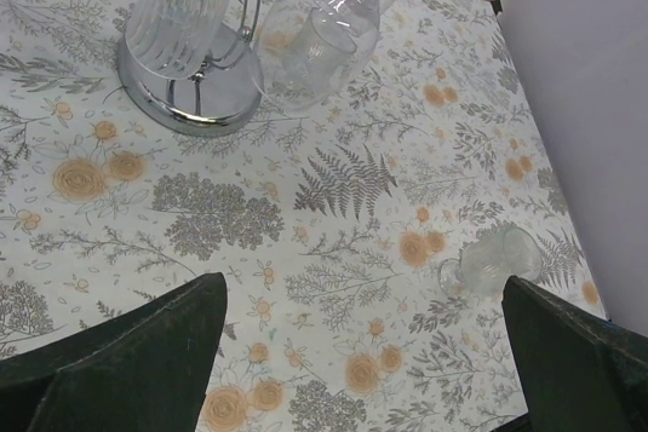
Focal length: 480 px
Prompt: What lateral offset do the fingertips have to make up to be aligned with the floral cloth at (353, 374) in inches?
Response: 0.7 to the left

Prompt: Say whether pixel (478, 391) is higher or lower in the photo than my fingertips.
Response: Lower

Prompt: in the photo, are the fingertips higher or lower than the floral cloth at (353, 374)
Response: Higher

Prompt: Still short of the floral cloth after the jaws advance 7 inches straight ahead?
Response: No

